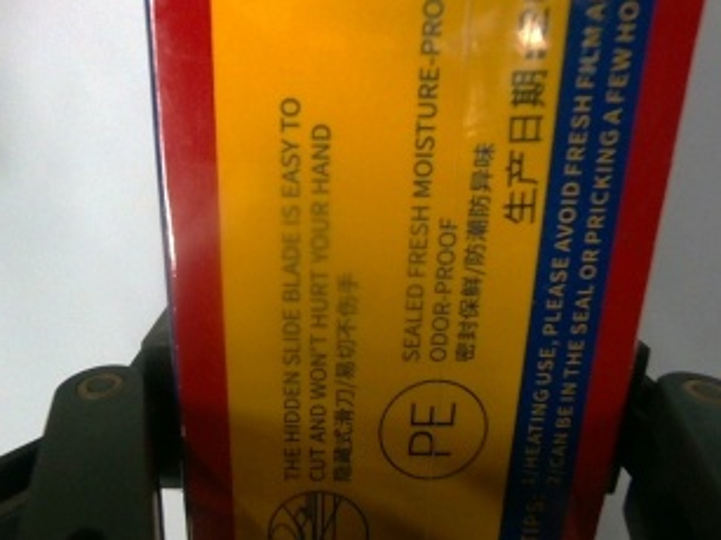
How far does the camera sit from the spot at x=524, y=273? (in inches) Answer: 2.6 in
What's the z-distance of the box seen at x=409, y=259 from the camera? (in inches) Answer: 2.6 in
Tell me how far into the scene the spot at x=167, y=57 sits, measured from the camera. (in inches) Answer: 2.3 in
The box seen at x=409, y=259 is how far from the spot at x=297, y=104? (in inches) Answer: 0.9 in
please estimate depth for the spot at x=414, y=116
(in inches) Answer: 2.4 in
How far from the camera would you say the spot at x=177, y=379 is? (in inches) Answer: 2.7 in
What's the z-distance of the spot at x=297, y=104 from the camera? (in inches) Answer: 2.4 in
